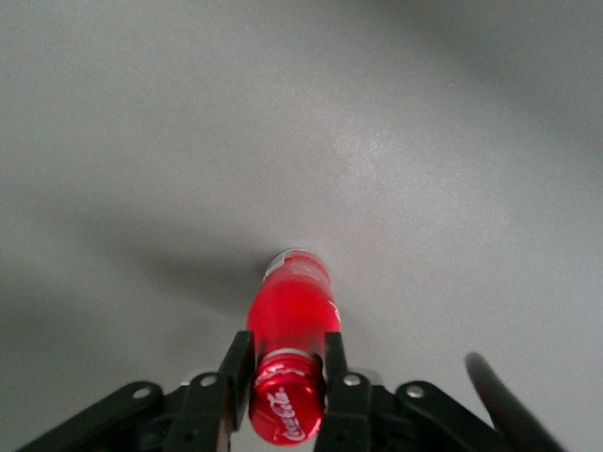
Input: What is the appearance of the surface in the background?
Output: A plain, smooth grey surface
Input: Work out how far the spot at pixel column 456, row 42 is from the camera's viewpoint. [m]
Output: 0.288
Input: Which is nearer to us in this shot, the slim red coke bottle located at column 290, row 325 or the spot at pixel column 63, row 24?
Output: slim red coke bottle located at column 290, row 325
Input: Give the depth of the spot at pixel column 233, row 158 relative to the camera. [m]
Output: 0.293
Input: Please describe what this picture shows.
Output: A black gripper is positioned around a red bottle with white Coca-Cola lettering, against a plain grey surface.
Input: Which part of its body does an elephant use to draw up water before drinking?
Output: An elephant uses its trunk to draw up water.
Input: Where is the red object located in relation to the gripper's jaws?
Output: The red object is between the two black jaws of the gripper.
